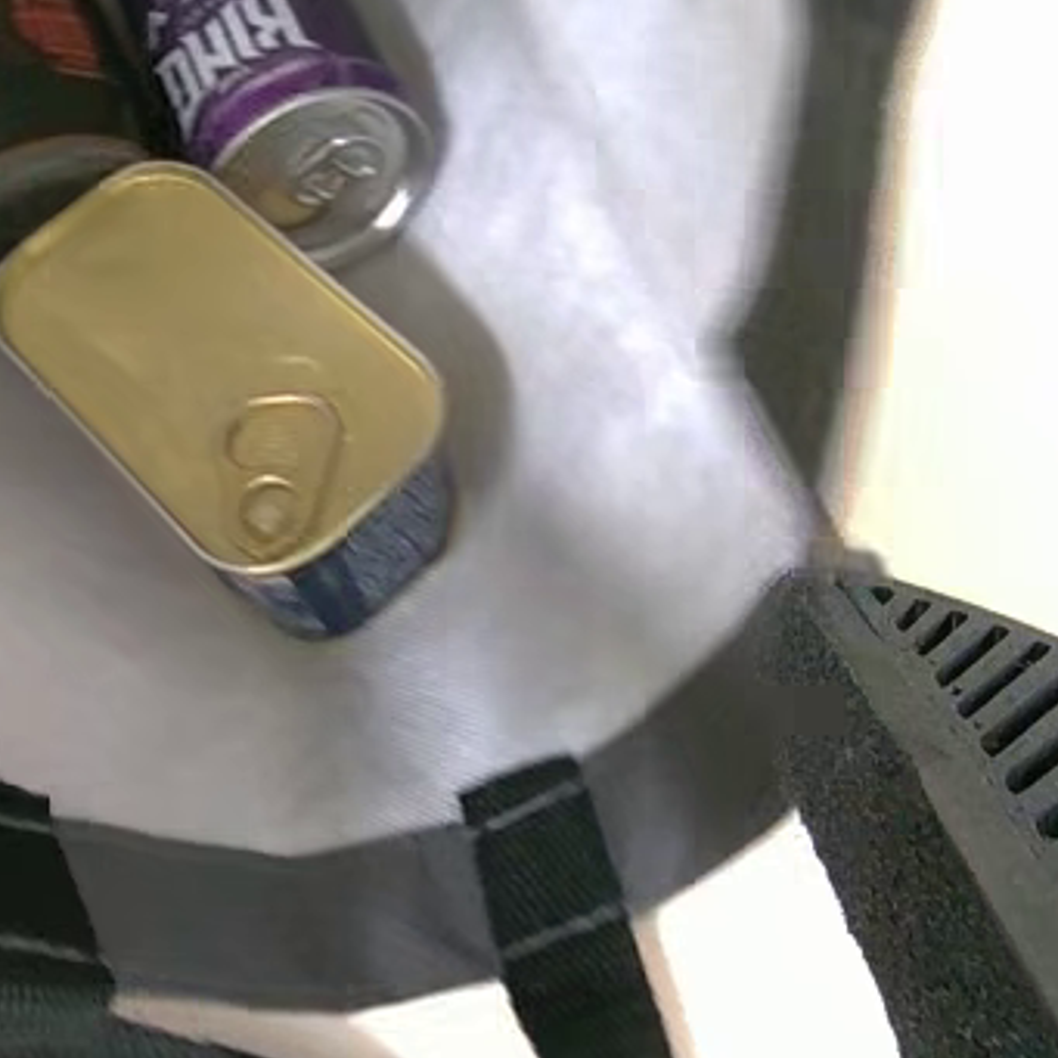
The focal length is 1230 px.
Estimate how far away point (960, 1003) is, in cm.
7.6
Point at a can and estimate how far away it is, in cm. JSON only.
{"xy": [271, 414], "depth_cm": 23.2}
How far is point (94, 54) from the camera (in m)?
0.272
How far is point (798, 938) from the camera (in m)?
0.225
